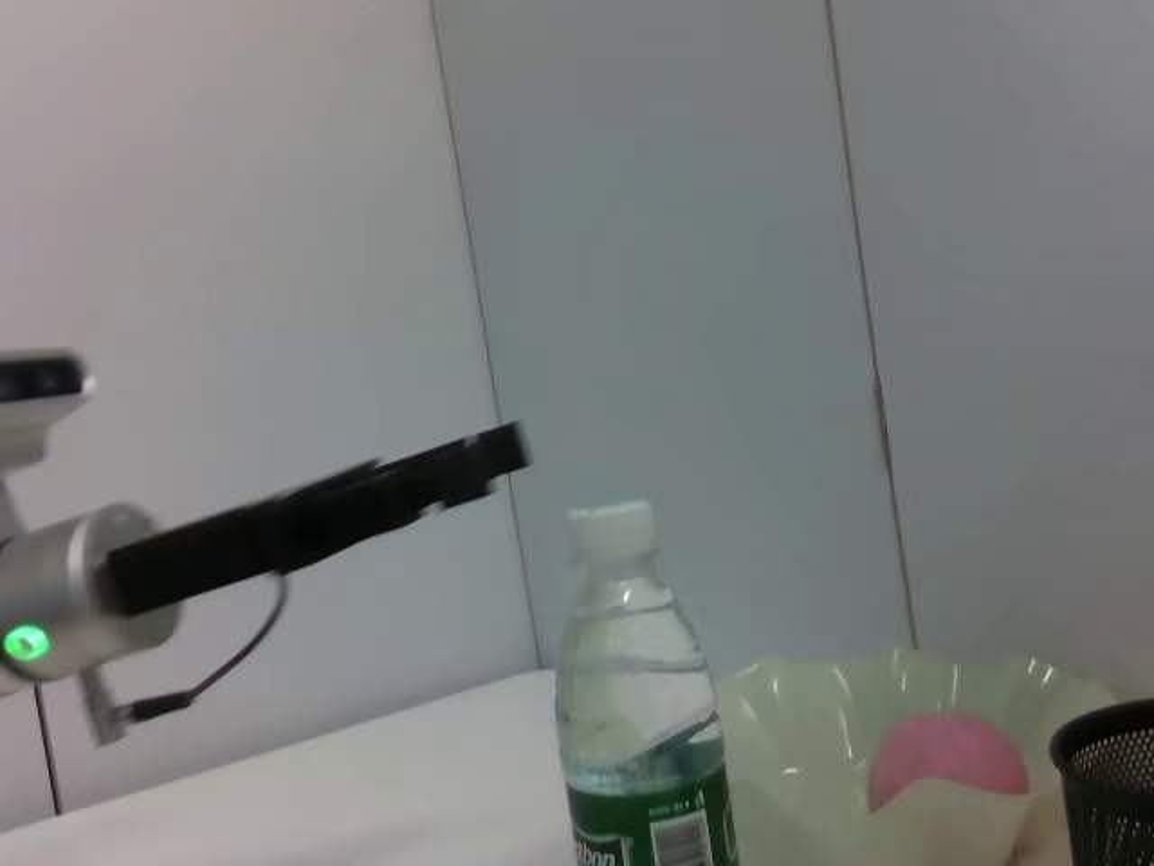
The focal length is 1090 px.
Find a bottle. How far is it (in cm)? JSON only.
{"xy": [639, 729], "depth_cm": 38.0}
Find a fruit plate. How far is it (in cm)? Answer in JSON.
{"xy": [806, 726], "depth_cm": 59.6}
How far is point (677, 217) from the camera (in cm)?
71.4
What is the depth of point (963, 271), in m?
0.560
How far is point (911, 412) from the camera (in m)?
0.597
